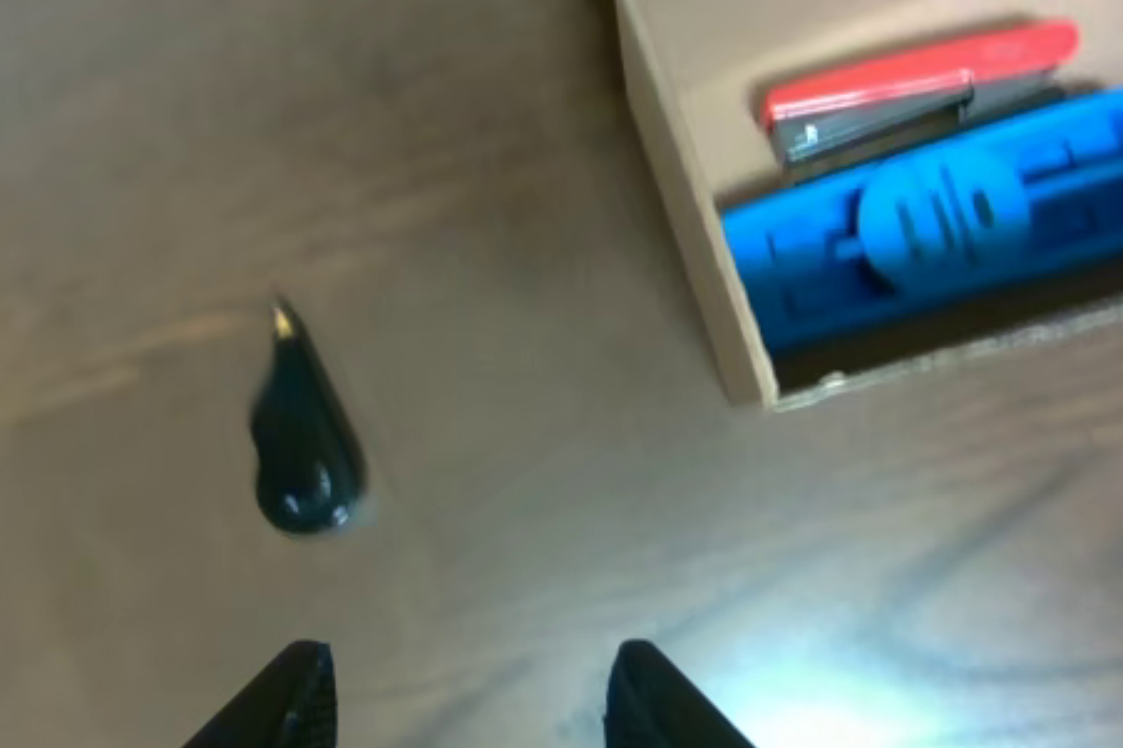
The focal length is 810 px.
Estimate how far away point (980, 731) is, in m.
0.29
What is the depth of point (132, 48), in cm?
38.4
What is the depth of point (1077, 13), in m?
0.29
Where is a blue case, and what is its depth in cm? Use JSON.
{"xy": [1029, 197], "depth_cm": 26.9}
